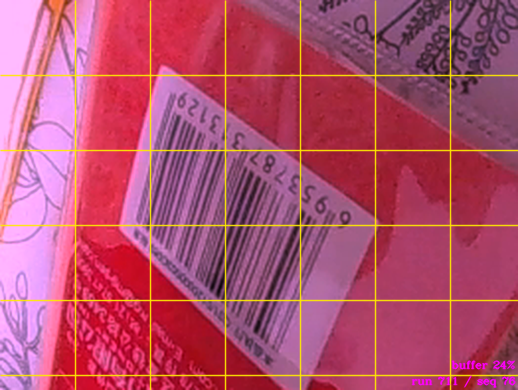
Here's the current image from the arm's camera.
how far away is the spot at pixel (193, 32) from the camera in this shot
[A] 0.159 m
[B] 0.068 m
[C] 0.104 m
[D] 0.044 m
[C]
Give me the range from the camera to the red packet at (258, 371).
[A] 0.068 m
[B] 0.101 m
[B]
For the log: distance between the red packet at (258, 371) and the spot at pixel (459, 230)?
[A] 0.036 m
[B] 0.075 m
[A]
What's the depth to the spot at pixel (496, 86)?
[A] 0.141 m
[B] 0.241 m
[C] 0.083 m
[C]
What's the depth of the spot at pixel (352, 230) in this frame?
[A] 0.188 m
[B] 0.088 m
[B]
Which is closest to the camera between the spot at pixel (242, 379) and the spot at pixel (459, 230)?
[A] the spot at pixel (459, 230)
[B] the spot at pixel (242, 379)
[A]
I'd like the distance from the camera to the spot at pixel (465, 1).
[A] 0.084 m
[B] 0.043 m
[A]
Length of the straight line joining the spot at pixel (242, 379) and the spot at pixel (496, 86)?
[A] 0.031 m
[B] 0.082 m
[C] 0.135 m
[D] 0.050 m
[D]
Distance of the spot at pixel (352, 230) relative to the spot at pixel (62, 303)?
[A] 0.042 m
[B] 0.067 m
[B]
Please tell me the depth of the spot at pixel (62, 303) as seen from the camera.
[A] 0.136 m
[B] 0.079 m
[A]
